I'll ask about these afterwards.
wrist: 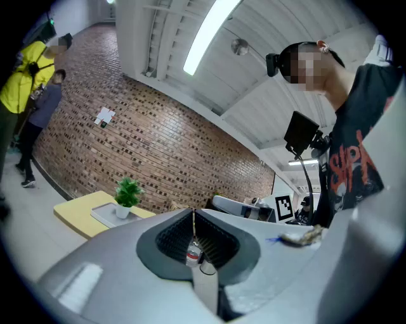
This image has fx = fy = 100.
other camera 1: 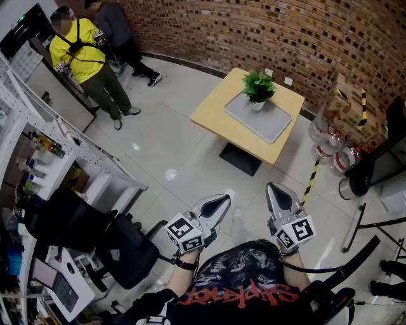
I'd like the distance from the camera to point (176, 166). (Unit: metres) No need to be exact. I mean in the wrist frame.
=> About 1.5m.
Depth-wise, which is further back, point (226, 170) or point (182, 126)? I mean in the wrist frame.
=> Point (226, 170).
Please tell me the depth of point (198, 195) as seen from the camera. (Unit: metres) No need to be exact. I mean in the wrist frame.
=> About 1.7m.
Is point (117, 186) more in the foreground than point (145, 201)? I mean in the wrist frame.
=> Yes.
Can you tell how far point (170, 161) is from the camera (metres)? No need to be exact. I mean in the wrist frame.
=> About 1.5m.
